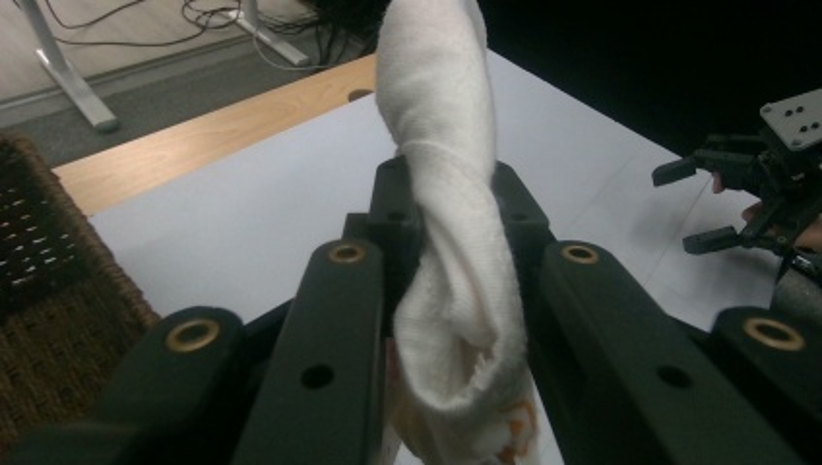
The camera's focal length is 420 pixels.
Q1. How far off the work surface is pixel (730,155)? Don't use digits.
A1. ten centimetres

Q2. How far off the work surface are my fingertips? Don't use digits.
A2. twenty-three centimetres

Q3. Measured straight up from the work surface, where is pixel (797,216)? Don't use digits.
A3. eleven centimetres

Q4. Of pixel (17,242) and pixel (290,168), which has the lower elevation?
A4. pixel (290,168)

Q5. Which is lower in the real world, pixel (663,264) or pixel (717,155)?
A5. pixel (663,264)

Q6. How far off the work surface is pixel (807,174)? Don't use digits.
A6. thirteen centimetres

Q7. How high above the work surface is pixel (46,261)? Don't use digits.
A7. two centimetres

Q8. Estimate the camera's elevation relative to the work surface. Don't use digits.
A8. thirty centimetres

